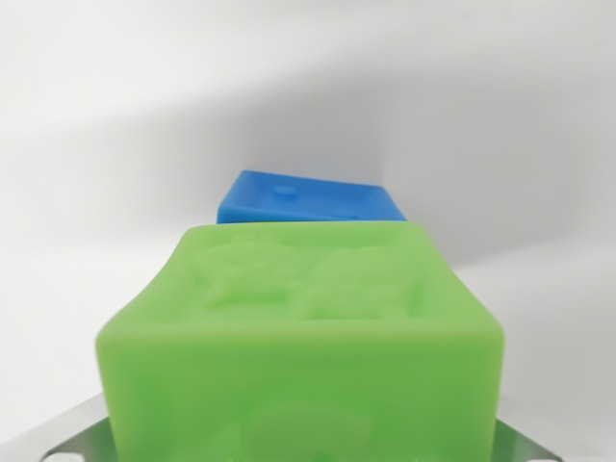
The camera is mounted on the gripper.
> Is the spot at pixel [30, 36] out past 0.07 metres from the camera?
yes
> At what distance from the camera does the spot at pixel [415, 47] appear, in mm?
It's 166 millimetres away.
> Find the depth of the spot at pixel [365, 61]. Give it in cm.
16.7 centimetres.
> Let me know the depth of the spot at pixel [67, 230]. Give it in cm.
It's roughly 18.6 centimetres from the lens.
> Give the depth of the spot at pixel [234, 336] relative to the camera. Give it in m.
0.068 metres or so.
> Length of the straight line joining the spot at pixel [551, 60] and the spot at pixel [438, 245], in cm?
I'd say 7.4 centimetres.
